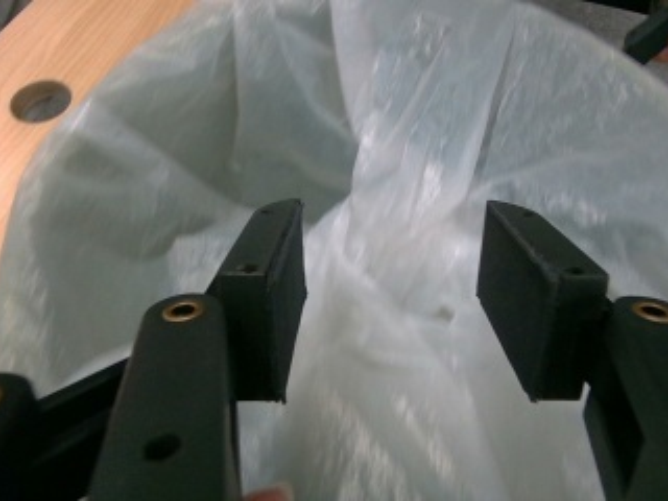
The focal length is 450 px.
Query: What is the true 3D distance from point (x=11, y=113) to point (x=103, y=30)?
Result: 11.9 centimetres
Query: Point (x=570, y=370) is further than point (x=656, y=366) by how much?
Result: 2.1 centimetres
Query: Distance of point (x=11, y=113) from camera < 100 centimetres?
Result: yes
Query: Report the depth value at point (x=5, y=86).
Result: 41.9 centimetres
